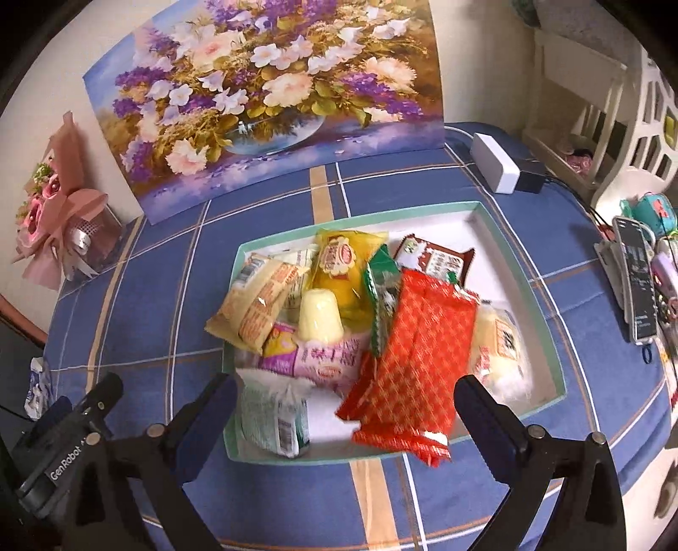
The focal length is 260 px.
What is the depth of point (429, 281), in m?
0.180
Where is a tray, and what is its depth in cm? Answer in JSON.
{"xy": [460, 226], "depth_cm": 28.5}
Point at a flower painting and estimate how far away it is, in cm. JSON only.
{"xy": [220, 96], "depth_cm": 27.6}
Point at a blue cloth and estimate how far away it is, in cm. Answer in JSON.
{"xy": [135, 322], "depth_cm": 30.3}
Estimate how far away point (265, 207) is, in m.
0.363
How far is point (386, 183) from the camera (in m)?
0.345
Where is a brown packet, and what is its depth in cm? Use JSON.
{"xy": [248, 313], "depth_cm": 20.7}
